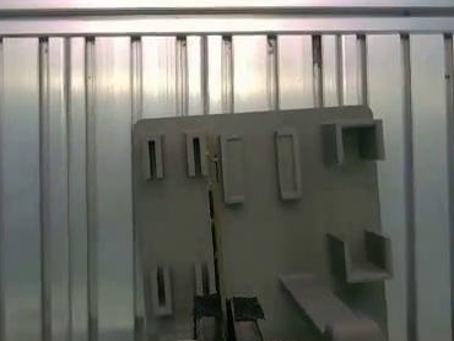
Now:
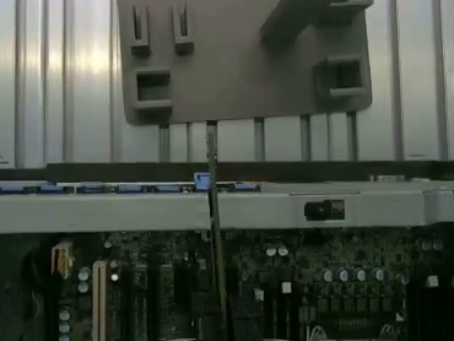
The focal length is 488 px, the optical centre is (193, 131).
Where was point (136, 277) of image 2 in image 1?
out of view
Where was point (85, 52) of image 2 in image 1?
[109, 309]
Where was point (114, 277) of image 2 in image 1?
out of view
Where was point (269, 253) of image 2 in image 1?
out of view
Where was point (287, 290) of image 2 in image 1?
out of view
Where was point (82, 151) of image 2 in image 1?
out of view
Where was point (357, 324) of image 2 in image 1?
out of view
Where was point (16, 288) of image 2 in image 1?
out of view
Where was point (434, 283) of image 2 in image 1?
out of view
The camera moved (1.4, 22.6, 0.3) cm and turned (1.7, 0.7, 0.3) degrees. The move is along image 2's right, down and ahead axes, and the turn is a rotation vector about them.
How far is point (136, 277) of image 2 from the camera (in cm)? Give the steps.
Match in image 1: out of view, so can't triangulate
Depth: about 37.7 cm
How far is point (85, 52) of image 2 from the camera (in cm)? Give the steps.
Match in image 1: (109, 309)
Lens distortion: small
Without the rotation = (109, 309) rotated by (-1.7, -0.7, -0.3) degrees = (103, 326)
Disparity in y = 326 - 52 = 274 px
Pixels from centre = 326 - 131 = 195 px
Depth = (focal length * move down - pixels from centre * move ahead) / disparity = (488 * 22.6 - 195 * 0.3) / 274 = (11028.8 - 58.5) / 274 = 10970.3 / 274 = 40.0 cm
